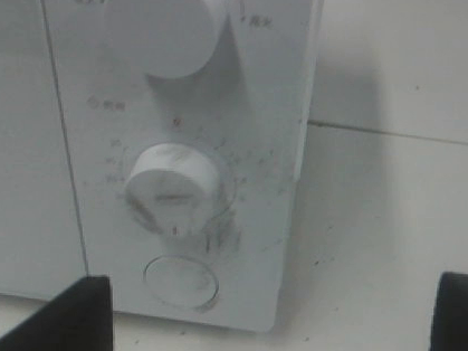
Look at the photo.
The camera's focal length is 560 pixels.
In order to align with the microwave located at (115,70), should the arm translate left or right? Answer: The side of the gripper that the microwave located at (115,70) is on is the left.
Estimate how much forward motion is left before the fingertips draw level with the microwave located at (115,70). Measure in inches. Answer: Ignoring sideways offset, the microwave located at (115,70) is ahead of the fingertips along the tool axis by 4.2 in.
